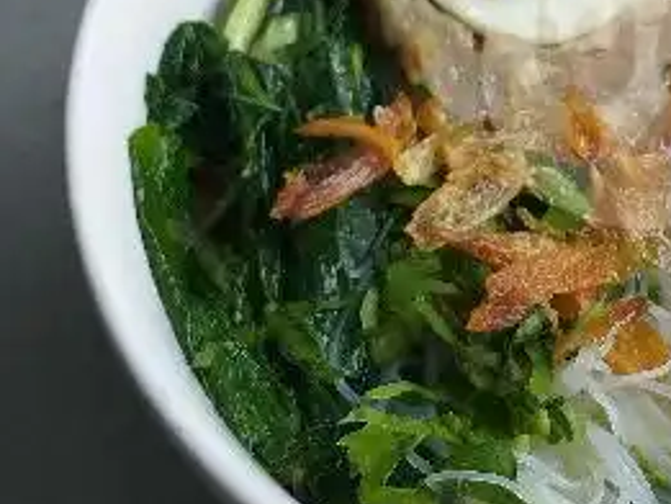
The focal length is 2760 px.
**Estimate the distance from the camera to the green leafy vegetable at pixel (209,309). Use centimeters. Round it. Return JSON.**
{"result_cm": 40}

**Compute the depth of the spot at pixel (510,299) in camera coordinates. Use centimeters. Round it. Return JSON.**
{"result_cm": 40}

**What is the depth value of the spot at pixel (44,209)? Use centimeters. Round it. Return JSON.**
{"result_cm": 46}

